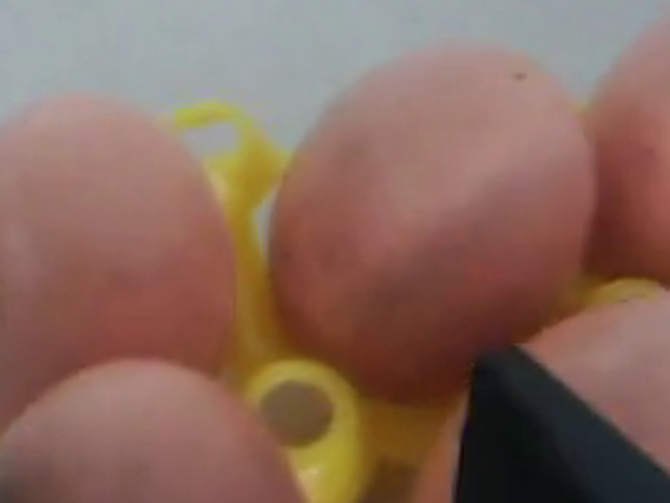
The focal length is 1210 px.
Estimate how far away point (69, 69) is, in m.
0.263
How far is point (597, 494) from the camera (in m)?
0.090
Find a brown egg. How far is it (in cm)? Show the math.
Pixel: (433, 209)
Opposite edges: (334, 364), (536, 68)
Size in pixels = √((536 - 334)² + (364 - 68)²) = 358 px
True size ≈ 5.1 cm
Distance from the camera = focal length × true size / size in pixels = 1210 × 5.1 / 358 = 17.2 cm
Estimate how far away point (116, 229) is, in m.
0.156
